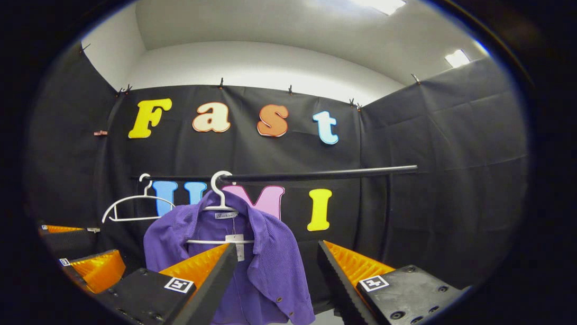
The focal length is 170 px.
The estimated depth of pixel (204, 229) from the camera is 33 centimeters.
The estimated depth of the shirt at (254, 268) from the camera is 29 centimeters.
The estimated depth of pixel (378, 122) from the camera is 112 centimeters.
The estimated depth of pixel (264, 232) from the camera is 35 centimeters.
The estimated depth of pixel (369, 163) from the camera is 113 centimeters.
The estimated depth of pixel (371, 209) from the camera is 104 centimeters.
